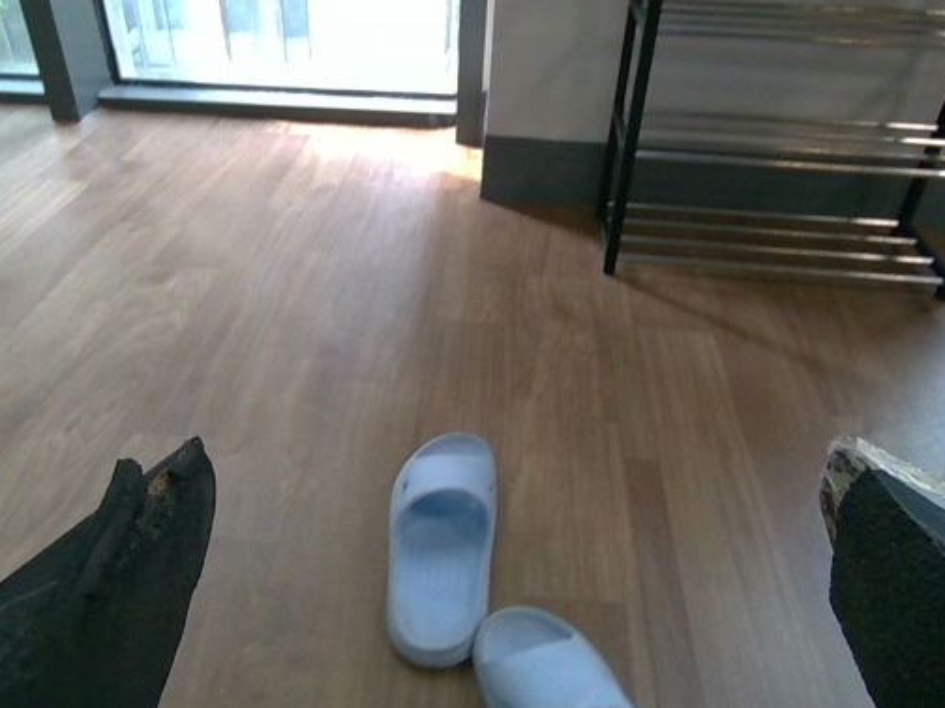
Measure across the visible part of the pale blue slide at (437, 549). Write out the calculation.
Actual span ≈ 8.6 cm
Edges: (391, 548), (490, 551)
Span in the image = √((490 - 391)² + (551 - 548)²) = 99 px
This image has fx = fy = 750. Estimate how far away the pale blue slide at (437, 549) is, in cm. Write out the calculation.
Depth = focal length × actual span / span in the image = 750 × 8.6 / 99 = 65.2 cm
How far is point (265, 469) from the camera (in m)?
0.77
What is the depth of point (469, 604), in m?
0.60
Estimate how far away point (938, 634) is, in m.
0.08
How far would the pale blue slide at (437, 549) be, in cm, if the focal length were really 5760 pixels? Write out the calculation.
Depth = focal length × actual span / span in the image = 5760 × 8.6 / 99 = 500.4 cm
